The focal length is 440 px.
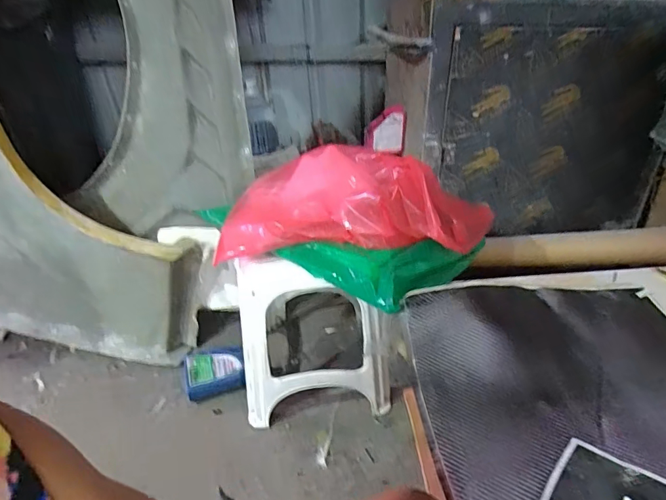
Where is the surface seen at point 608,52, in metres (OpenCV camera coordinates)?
(0.703, -0.502, 1.090)

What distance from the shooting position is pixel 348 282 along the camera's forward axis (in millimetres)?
811

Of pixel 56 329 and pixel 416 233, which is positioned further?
pixel 56 329

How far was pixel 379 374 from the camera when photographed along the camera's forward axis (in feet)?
3.532

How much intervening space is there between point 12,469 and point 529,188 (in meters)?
1.339

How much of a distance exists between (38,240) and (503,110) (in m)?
1.246

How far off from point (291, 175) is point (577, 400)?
70.9 cm

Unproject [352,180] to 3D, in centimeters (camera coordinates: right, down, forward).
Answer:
(4.2, -15.1, 95.9)

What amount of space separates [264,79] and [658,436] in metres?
1.648

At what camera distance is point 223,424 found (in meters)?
1.078

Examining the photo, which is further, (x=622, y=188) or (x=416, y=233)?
(x=622, y=188)

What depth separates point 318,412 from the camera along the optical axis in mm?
1096

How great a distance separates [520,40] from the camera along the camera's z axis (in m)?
1.070

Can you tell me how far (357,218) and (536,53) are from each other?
0.684 m

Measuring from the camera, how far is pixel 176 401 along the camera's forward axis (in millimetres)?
1139

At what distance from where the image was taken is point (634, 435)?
1.884 feet

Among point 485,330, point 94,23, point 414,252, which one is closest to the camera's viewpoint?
point 485,330

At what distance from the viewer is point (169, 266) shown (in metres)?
1.146

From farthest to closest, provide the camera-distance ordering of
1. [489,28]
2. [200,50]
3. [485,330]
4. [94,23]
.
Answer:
[94,23]
[200,50]
[489,28]
[485,330]

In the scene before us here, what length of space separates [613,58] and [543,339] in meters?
0.842

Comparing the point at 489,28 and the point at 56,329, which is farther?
the point at 56,329

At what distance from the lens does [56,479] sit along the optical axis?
0.877 feet

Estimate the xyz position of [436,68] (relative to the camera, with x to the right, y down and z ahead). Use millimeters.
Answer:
(266, -463, 1118)
